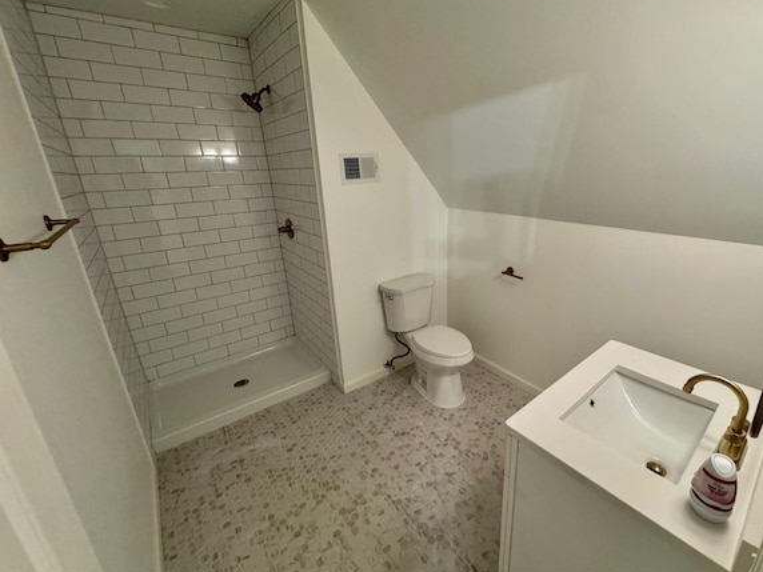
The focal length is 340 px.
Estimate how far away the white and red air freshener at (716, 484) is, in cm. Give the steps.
Endpoints: (715, 452), (715, 523)
Physical size ≈ 14.1 cm
Size in pixels = 523 − 452 = 71 px
Distance = focal length × physical size ÷ size in pixels = 340 × 14.1 ÷ 71 = 67.5 cm
